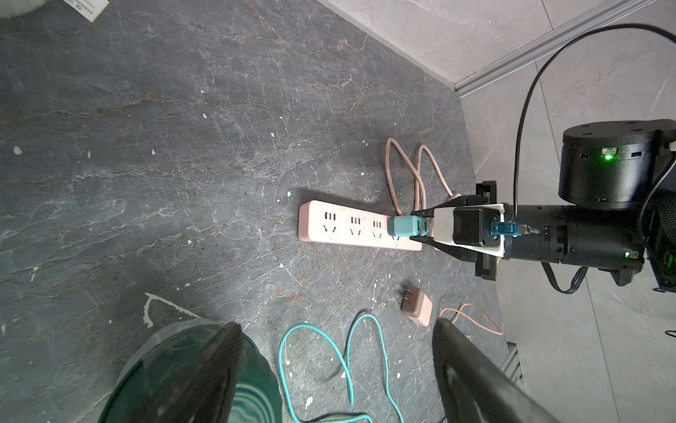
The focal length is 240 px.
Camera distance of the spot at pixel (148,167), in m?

about 0.201 m

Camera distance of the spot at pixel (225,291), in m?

about 0.224 m

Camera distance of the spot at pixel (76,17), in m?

about 0.187 m

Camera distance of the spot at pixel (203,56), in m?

about 0.246 m

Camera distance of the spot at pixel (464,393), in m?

about 0.078 m

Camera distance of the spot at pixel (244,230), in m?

about 0.244 m

